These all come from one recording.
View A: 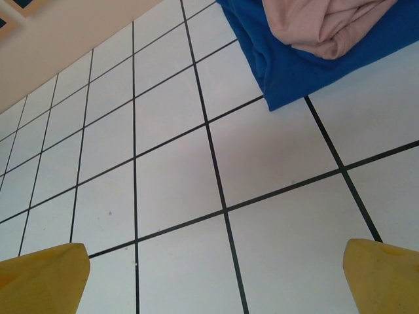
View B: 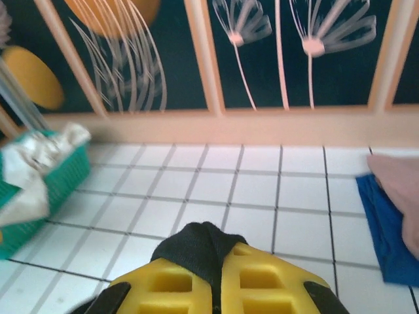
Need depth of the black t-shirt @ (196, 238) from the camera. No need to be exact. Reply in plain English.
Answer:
Looks like 8 cm.
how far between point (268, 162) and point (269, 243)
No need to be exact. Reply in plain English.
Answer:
Around 22 cm.
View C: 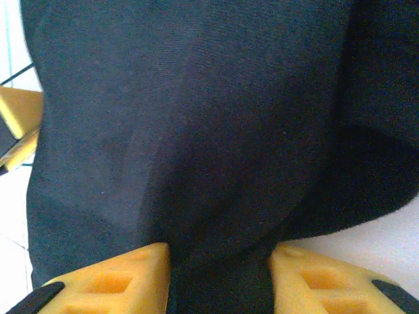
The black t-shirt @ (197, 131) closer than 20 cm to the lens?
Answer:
yep
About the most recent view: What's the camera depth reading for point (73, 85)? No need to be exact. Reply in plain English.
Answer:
About 15 cm.
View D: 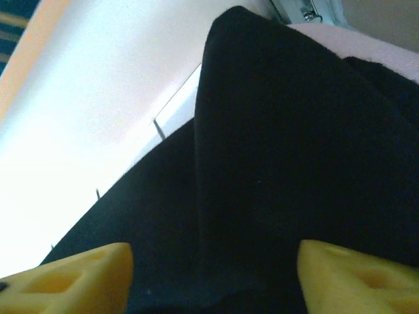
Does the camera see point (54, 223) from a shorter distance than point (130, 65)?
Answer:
nope
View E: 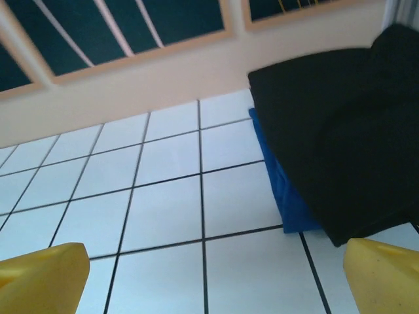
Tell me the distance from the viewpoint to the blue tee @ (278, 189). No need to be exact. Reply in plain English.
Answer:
28 cm from the camera.
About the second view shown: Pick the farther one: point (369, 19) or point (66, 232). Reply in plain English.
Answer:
Point (66, 232), I'd say.
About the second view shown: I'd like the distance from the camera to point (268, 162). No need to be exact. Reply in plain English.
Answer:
About 63 cm from the camera.
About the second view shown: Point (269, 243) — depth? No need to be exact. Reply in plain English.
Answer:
Its depth is about 47 cm.
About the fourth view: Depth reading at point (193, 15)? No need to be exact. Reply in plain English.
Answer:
Approximately 18 cm.
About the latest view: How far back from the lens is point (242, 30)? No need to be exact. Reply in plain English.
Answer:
Somewhere near 42 cm.
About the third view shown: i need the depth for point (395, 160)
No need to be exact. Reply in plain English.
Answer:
8 cm or so.
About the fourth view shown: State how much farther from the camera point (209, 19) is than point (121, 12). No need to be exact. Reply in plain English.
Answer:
About 3 cm.
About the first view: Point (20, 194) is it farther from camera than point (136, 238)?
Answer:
yep
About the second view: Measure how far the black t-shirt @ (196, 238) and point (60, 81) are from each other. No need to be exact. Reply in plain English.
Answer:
~78 cm
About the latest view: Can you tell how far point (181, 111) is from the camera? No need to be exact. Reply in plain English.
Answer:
Its depth is about 48 cm.
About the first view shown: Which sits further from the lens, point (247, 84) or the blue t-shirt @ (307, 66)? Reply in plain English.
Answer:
Looks like point (247, 84).
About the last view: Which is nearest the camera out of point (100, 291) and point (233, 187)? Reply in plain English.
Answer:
It looks like point (100, 291) is nearer.
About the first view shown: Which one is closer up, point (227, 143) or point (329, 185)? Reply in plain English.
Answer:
The nearer one is point (329, 185).
